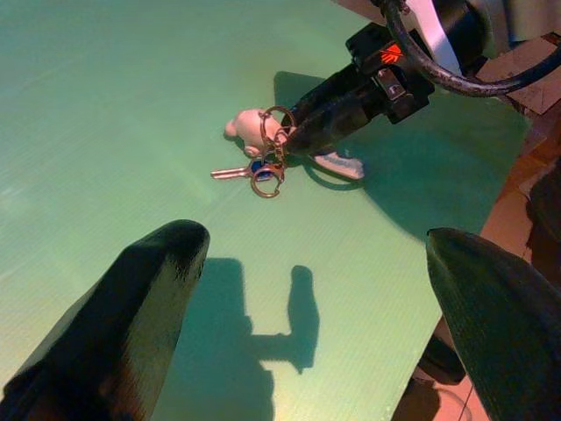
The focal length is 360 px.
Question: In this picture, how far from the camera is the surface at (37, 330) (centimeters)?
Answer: Close to 19.3 cm.

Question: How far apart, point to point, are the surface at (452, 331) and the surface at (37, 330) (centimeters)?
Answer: The distance is about 20.7 cm.

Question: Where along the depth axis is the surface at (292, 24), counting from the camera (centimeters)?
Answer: Maybe 36.7 cm.

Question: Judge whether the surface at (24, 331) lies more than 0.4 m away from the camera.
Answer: no

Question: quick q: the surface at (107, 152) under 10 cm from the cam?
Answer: no

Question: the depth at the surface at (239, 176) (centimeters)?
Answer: Approximately 26.0 cm.

